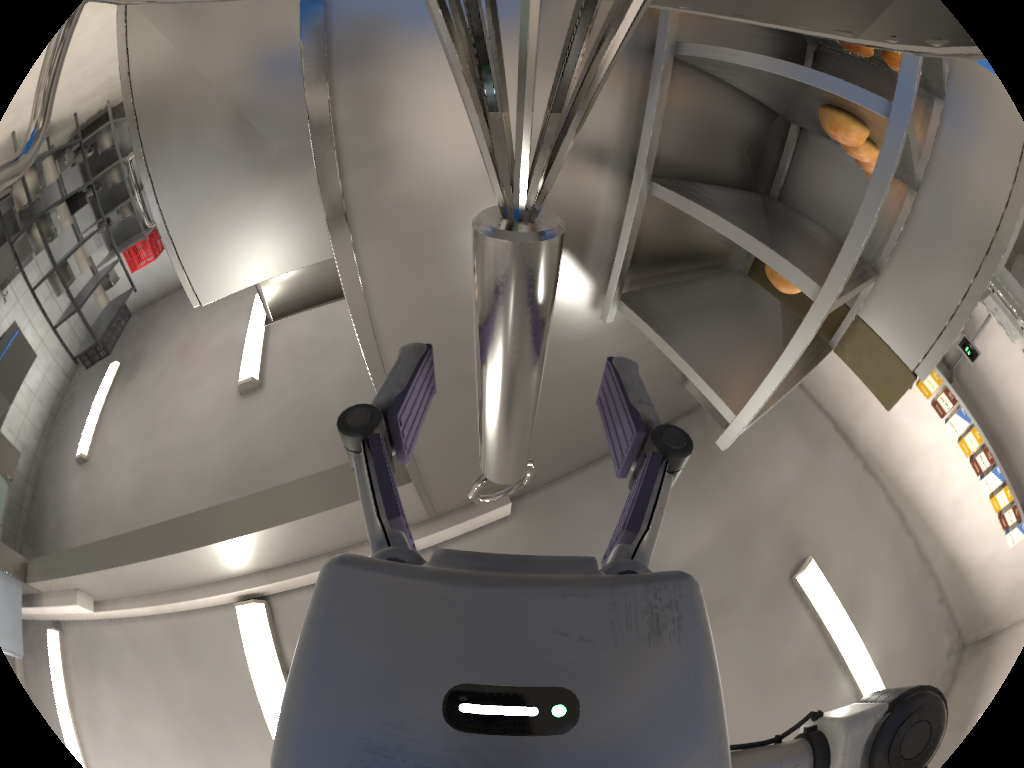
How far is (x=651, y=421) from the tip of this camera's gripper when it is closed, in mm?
54

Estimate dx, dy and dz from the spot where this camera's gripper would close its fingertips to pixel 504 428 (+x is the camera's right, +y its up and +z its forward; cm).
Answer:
(-0.6, -1.8, 1.3)

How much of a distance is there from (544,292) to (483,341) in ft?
0.093

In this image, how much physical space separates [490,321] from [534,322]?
14mm

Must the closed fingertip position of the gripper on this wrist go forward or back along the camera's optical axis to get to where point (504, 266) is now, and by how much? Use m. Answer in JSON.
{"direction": "back", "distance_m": 0.044}

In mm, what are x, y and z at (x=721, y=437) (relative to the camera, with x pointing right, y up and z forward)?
(407, -104, 584)

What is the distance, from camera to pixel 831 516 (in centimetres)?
137.2

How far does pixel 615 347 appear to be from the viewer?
101.5 centimetres

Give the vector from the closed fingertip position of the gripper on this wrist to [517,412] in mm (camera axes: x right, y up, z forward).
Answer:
(0, -11, 5)

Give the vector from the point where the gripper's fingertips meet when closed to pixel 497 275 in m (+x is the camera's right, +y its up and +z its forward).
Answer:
(-0.006, 0.032, -0.041)

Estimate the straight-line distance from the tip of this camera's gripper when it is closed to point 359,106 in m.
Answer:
0.461

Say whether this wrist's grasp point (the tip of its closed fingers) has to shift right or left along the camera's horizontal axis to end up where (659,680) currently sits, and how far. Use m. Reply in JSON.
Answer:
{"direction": "right", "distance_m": 0.020}

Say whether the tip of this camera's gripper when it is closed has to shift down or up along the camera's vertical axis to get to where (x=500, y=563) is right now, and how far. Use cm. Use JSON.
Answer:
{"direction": "down", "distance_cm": 3.2}

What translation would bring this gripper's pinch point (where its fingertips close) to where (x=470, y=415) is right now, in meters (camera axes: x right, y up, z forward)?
(-0.113, -0.083, 0.786)

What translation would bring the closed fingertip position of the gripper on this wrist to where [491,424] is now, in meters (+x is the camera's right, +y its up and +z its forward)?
(-0.011, -0.017, 0.014)

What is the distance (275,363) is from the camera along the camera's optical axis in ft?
6.540

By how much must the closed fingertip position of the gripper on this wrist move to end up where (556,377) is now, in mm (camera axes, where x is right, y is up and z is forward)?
(124, 20, 845)

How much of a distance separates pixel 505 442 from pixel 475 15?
0.504 ft

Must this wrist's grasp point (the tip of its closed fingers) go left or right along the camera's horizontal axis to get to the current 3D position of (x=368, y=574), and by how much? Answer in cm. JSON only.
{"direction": "left", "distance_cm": 2.6}

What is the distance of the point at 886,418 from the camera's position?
4.596ft
